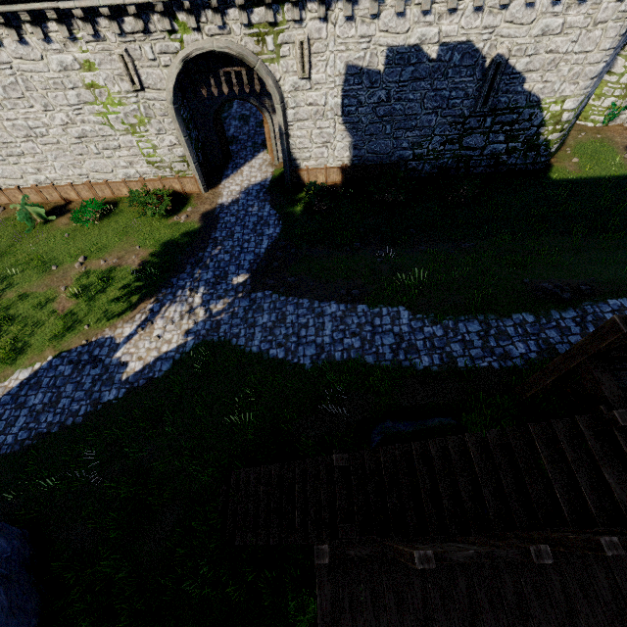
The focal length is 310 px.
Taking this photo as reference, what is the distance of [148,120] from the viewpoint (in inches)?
590

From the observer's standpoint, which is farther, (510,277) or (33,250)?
(33,250)

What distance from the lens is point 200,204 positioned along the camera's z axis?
17.6 metres

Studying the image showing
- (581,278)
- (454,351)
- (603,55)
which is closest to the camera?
(454,351)

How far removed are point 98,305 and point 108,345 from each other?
93.1 inches

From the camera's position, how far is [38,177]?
1720 cm

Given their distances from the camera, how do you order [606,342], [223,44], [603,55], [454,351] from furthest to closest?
[603,55], [223,44], [454,351], [606,342]

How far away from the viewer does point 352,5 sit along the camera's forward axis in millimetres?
11992

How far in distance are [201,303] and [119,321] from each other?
348 cm

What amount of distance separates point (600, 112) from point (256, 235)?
22738 millimetres

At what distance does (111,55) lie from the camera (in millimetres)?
12922

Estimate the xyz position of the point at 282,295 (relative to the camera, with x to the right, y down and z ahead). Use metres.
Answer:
(-1.32, -0.77, 13.38)

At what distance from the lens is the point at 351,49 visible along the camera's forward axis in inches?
516

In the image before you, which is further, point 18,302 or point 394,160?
point 394,160

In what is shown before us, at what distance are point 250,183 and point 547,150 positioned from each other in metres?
16.5

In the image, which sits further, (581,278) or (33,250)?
(33,250)

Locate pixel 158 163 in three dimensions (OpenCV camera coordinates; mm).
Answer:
(-8296, -8035, 16750)

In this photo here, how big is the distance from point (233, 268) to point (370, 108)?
10.1 m

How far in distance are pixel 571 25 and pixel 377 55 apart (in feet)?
25.7

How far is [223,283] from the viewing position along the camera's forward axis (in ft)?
46.7

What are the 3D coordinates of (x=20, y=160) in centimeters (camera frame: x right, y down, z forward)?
(-1531, -800, 1636)

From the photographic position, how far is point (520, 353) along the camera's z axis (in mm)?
9555

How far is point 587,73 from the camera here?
46.5 feet
